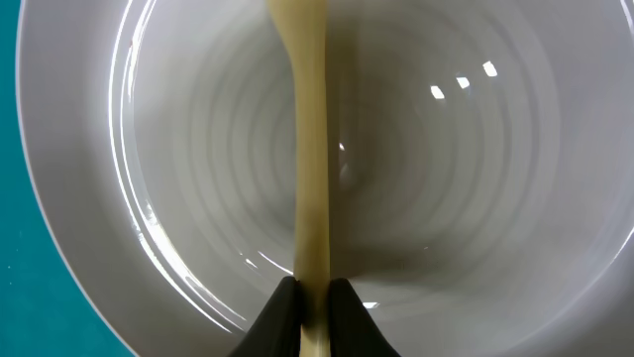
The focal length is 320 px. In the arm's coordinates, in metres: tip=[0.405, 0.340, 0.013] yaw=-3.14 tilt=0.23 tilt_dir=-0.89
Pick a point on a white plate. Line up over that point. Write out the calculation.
White plate: at (480, 103)
Going straight down, the gripper lands at: (313, 295)
Gap right in the picture ≈ 0.043 m
Gap up in the picture ≈ 0.055 m
Picture right, in the arm's axes = (cos(yaw), sin(yaw)) = (cos(-3.14), sin(-3.14)) = (-1.000, -0.002)
Picture up, in the arm's axes = (-sin(yaw), cos(yaw)) = (0.002, -1.000)
Move = gap right × picture right + gap up × picture up = 0.043 × (-1.000, -0.002) + 0.055 × (0.002, -1.000) = (-0.043, -0.055) m
New position = tip + move = (0.405, 0.340) + (-0.043, -0.055) = (0.362, 0.285) m
Distance to move = √((-0.043)² + (-0.055)²) = 0.070 m
Already lined up (within 0.02 m)? 0.070 ≥ 0.02, so no
